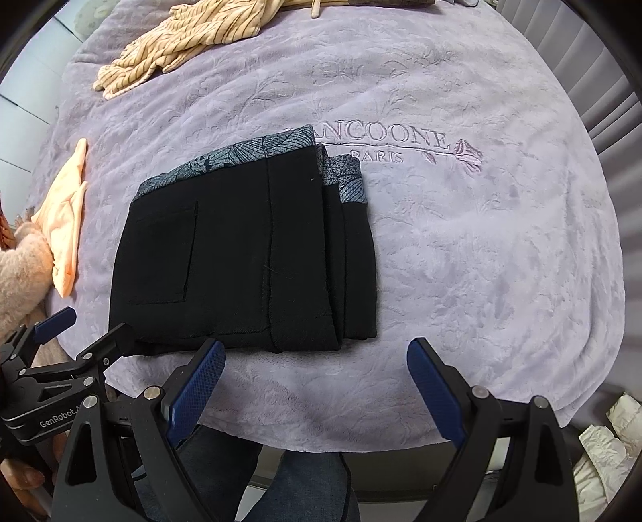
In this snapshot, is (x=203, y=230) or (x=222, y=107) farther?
(x=222, y=107)

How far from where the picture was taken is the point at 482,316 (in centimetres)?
19.1

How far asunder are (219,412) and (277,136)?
0.949 feet

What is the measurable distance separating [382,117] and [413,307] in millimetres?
214

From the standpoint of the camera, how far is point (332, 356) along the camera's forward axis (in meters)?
0.21

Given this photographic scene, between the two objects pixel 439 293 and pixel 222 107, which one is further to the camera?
pixel 222 107

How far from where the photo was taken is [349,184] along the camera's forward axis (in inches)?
7.81

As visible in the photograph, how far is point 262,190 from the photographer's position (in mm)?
202

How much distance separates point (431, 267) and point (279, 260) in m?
0.13

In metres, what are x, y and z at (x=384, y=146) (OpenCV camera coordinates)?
(0.070, -0.131, 0.231)

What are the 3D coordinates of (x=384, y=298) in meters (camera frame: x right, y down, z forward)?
(0.058, 0.023, 0.209)

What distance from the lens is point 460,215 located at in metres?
0.21

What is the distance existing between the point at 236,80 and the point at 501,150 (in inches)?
15.32

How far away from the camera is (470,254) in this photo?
20.3 centimetres

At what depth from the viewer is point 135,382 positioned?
248mm

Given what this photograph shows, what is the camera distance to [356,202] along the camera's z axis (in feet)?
0.63

